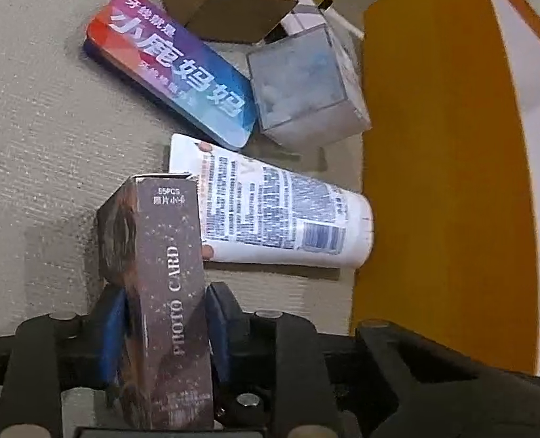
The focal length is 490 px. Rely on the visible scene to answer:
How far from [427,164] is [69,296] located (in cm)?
20.3

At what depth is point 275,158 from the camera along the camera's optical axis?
0.27 m

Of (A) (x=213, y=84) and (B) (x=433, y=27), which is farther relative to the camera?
(B) (x=433, y=27)

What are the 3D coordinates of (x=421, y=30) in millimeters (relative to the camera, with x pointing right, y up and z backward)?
(106, 122, -300)

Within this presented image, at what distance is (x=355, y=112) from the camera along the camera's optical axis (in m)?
0.24

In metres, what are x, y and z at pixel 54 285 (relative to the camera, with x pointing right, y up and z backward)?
(-0.084, -0.028, -0.178)

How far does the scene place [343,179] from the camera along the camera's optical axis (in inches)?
11.82

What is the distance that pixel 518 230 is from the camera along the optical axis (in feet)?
0.69

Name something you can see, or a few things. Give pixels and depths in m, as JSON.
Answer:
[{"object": "dark photo card box", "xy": [169, 266], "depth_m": 0.131}]

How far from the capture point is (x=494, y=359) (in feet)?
0.66

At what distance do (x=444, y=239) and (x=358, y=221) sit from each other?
0.05m

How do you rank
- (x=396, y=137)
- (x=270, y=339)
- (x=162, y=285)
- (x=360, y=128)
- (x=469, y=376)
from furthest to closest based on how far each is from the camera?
(x=396, y=137) → (x=360, y=128) → (x=162, y=285) → (x=270, y=339) → (x=469, y=376)

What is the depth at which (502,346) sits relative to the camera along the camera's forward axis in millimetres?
200

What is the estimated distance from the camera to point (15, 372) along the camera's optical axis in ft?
0.23

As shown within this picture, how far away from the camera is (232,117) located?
0.23 metres

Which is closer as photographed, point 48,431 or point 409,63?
point 48,431

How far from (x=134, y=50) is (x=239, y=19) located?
71mm

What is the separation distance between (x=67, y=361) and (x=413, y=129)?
0.25 metres
